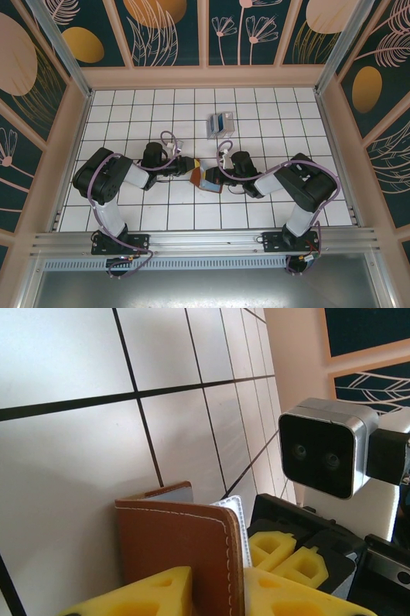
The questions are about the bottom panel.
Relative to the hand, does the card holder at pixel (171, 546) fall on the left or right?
Left.

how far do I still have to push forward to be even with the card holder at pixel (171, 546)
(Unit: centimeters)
About 0.8 centimeters.

